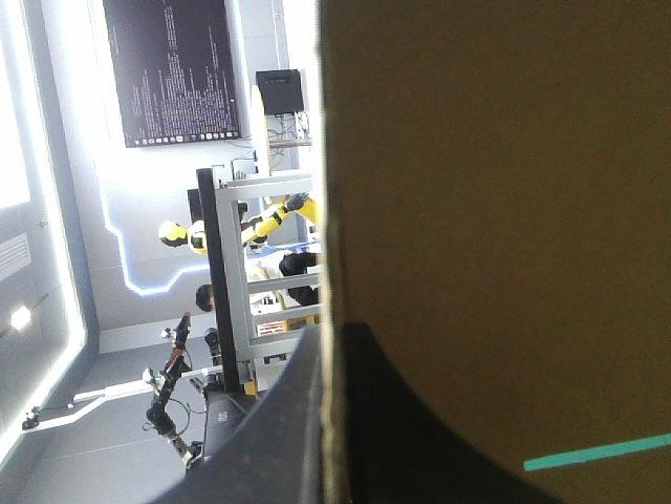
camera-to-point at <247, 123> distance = 5.04 metres
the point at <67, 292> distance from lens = 4.62 metres
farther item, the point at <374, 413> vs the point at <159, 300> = The point at <159, 300>
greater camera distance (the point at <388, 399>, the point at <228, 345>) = The point at <228, 345>
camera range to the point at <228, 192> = 1.62 metres
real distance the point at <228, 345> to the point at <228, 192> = 0.51 metres
